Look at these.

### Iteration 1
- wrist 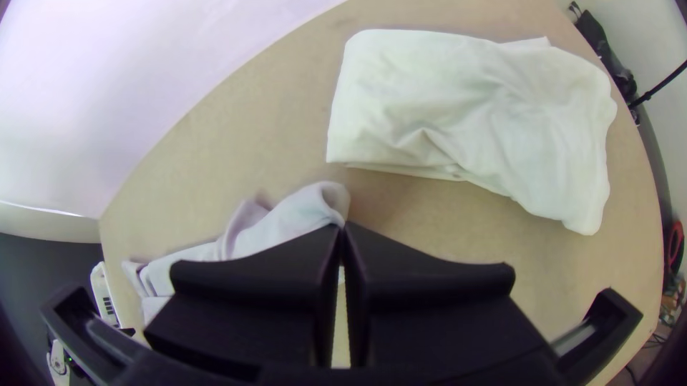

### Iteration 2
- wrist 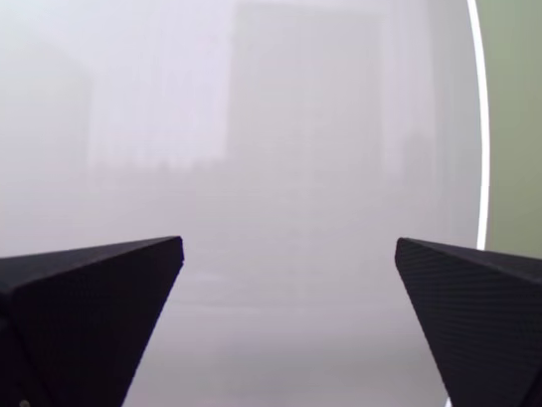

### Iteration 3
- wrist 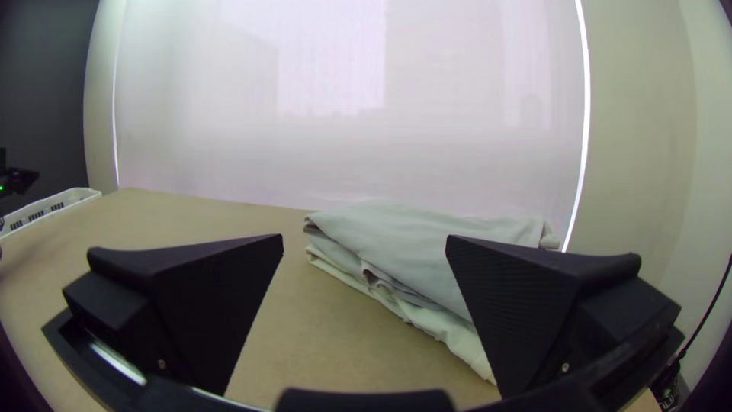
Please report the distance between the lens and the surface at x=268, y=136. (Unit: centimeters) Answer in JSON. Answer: {"answer_cm": 68.7}
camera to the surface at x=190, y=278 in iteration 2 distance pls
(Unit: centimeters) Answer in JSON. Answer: {"answer_cm": 62.5}
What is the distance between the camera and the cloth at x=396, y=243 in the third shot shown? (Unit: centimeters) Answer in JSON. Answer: {"answer_cm": 27.6}
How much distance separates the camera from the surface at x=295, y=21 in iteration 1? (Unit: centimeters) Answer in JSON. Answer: {"answer_cm": 38.9}
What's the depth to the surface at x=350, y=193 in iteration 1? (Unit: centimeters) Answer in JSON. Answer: {"answer_cm": 24.8}
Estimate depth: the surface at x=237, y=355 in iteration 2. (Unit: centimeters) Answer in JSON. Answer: {"answer_cm": 64.3}
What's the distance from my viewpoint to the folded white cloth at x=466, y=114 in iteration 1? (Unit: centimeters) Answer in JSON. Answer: {"answer_cm": 19.0}
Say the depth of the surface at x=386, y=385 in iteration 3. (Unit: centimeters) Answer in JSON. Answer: {"answer_cm": 16.5}
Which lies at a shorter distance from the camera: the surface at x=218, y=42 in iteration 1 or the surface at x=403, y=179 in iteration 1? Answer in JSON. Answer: {"answer": "surface at x=403, y=179 in iteration 1"}
